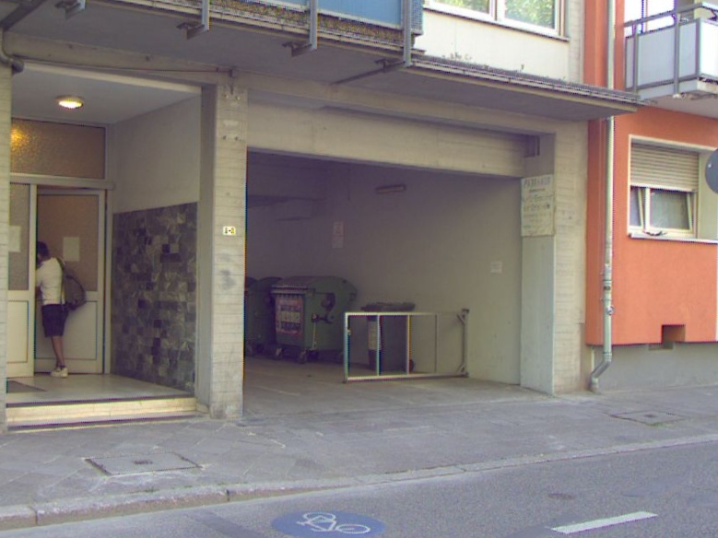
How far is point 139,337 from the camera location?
33.7 feet

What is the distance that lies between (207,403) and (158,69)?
3323 mm

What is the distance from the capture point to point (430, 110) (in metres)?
11.4

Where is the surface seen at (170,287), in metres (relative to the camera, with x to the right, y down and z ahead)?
(-2.08, 0.20, 9.83)

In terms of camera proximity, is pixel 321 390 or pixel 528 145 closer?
pixel 321 390

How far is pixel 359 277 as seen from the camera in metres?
15.9

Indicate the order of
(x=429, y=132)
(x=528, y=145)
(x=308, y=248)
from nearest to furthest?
(x=429, y=132), (x=528, y=145), (x=308, y=248)

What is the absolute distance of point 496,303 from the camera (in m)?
13.6

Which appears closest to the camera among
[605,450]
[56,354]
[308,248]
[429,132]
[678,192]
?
[605,450]

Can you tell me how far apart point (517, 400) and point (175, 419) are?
14.6ft

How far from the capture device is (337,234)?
16386 millimetres

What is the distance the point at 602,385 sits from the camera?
12.9 m

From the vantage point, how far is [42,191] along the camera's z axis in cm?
1101

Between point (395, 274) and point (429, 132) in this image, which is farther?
point (395, 274)

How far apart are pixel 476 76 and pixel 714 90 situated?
13.0ft

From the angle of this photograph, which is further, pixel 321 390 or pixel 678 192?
pixel 678 192

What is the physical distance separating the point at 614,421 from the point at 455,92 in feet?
13.3

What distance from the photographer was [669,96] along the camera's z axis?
44.2 feet

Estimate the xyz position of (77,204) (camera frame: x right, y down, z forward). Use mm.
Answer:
(-3578, -800, 11159)

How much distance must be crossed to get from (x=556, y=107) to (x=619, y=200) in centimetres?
179

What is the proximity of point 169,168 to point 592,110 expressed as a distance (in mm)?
5857

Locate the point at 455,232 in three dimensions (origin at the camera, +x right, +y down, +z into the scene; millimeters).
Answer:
(1410, -535, 14185)

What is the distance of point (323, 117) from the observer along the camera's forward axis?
1095 cm
